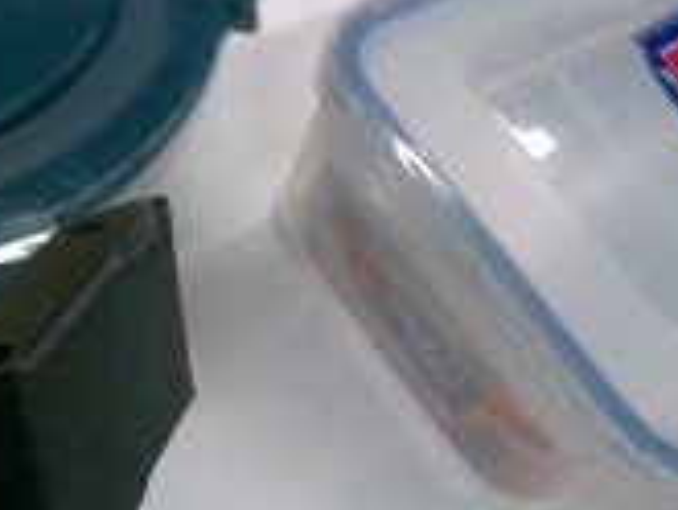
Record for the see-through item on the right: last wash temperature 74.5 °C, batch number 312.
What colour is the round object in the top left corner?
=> The round object is dark teal.
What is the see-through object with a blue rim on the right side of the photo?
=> A clear plastic container
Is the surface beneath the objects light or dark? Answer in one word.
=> Light
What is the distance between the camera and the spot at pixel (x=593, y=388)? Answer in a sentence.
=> The range from the camera to the spot at pixel (x=593, y=388) is 0.164 meters.
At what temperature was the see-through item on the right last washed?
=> It was last washed at 74.5 °C.
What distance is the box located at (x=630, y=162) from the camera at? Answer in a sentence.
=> In camera coordinates, the box located at (x=630, y=162) has a depth of 0.193 meters.
